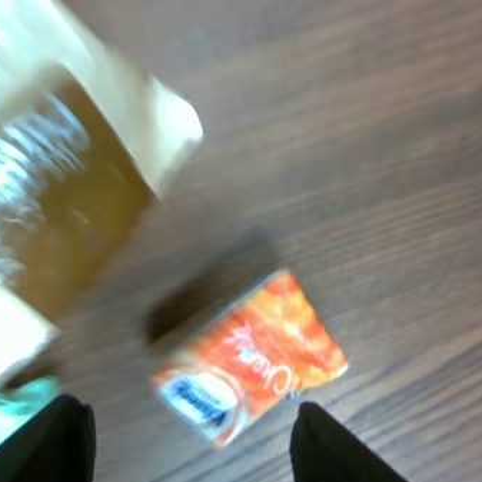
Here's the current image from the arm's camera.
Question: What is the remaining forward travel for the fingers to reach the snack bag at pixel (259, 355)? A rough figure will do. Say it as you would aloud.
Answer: Eight centimetres

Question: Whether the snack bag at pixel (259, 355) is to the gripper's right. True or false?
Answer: True

